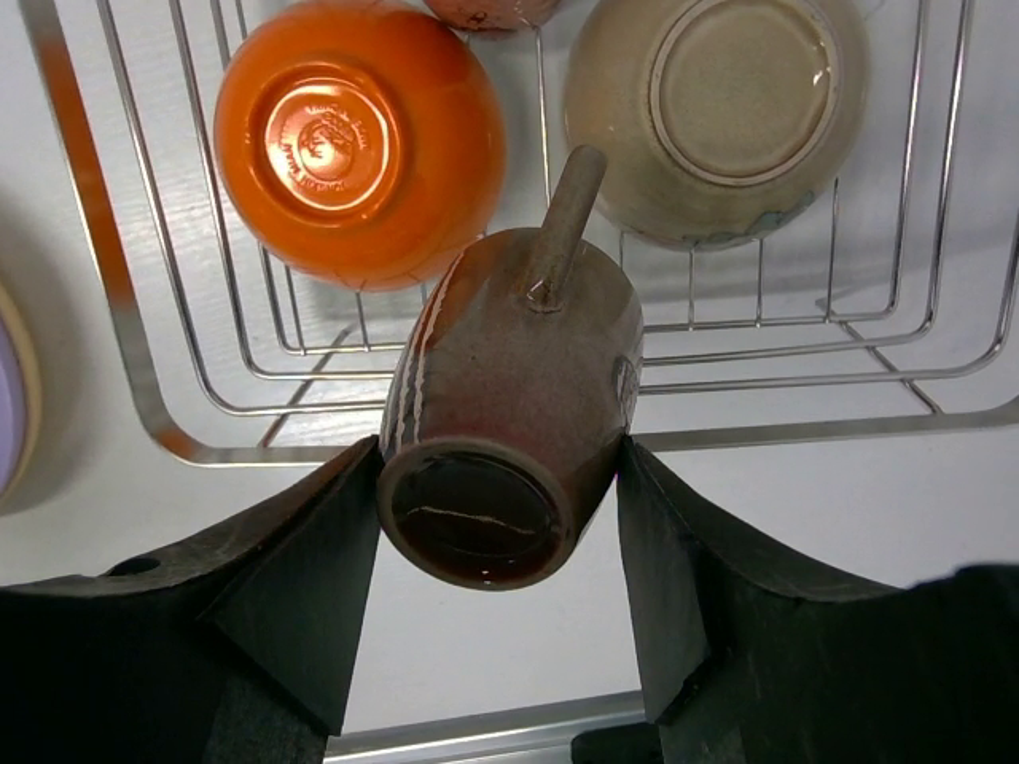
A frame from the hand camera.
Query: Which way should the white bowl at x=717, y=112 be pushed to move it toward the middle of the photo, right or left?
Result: Left
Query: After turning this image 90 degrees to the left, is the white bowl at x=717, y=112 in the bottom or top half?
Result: Top
